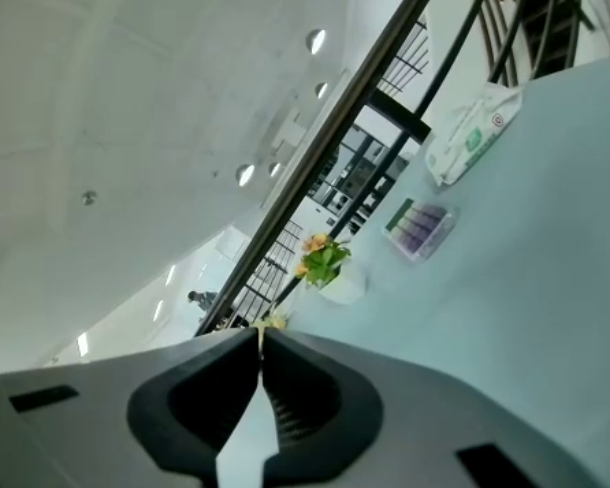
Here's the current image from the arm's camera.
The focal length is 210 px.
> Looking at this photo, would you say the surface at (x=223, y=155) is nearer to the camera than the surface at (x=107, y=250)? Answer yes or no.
No
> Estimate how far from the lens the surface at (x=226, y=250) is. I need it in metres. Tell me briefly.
Somewhere near 5.80 metres.
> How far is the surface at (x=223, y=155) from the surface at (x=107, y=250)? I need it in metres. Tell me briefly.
I get 3.29 metres.
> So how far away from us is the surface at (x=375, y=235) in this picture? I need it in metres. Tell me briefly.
0.49 metres, roughly.
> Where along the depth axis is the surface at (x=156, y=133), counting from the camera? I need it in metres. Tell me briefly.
Around 2.43 metres.
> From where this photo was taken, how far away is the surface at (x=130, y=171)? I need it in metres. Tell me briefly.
I'd say 2.33 metres.
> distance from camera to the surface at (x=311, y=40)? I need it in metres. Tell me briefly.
Its depth is about 2.77 metres.
